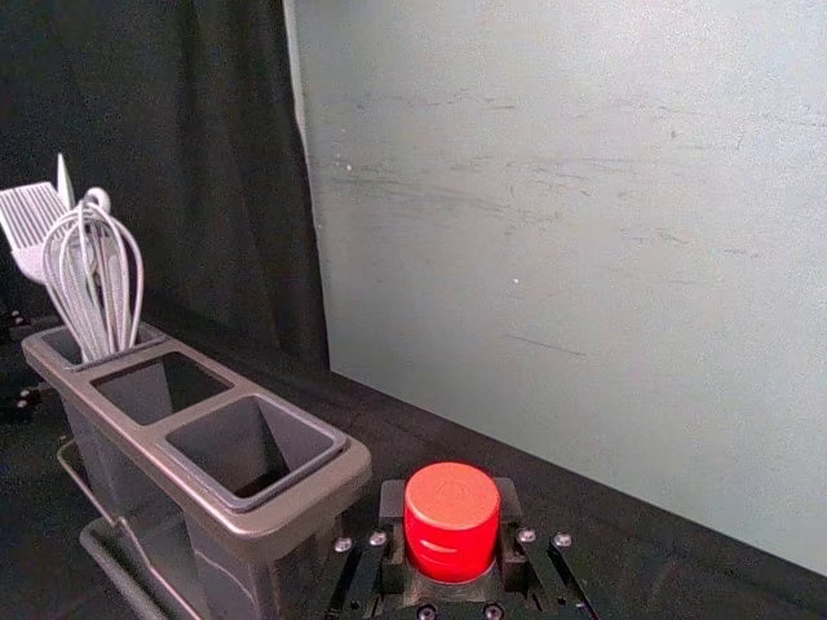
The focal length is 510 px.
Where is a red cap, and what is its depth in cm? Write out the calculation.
Location: (434, 532)
Edge pixels: (452, 463), (452, 581)
Size in pixels = 581 - 463 = 118 px
Actual size ~ 3.1 cm
Depth = focal length * actual size / size in pixels = 510 * 3.1 / 118 = 13.4 cm
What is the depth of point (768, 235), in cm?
53.9
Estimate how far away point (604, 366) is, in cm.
70.6
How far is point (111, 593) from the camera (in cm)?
32.2
